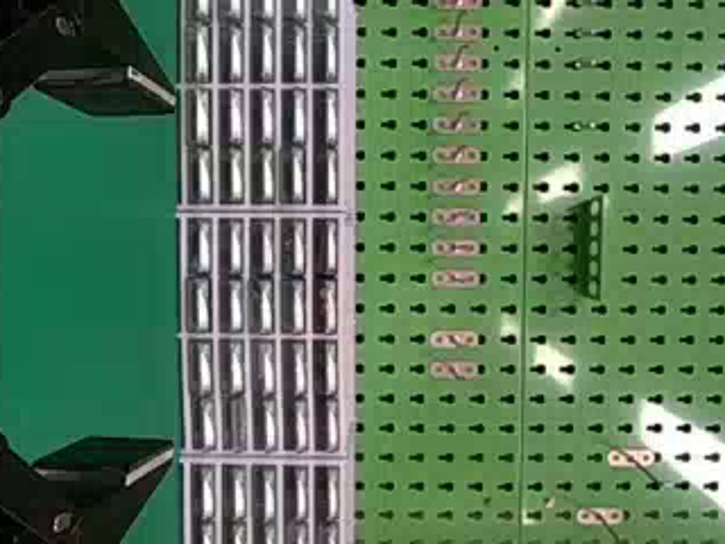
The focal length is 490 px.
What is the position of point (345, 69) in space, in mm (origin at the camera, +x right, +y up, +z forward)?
(-22, 283, 688)

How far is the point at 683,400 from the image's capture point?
767 millimetres

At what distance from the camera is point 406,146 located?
2.614ft

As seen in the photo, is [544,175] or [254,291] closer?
[254,291]

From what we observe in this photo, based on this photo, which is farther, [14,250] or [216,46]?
[216,46]

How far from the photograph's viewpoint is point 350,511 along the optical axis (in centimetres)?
75.1

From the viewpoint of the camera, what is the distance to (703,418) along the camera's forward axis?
2.493ft

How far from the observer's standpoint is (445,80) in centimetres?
78.8

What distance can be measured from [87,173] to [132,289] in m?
0.138

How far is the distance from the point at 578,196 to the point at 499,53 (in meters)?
0.266

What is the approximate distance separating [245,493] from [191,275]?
0.302 meters

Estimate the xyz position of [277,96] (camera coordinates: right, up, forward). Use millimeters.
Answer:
(-110, 231, 655)

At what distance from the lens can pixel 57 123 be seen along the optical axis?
47.6cm

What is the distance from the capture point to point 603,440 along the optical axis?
30.57 inches

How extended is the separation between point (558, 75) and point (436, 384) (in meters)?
0.543

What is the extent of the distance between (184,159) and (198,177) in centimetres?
3.0

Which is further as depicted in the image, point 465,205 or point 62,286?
point 465,205

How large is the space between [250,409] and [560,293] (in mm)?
510

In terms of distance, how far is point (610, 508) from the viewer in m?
0.775

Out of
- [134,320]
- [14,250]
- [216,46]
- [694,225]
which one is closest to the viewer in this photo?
[14,250]

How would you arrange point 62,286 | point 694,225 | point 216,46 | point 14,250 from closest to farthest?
point 14,250 < point 62,286 < point 216,46 < point 694,225

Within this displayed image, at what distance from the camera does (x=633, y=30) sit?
75.9 cm

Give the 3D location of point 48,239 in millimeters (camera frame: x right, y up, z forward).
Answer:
(-283, 30, 465)
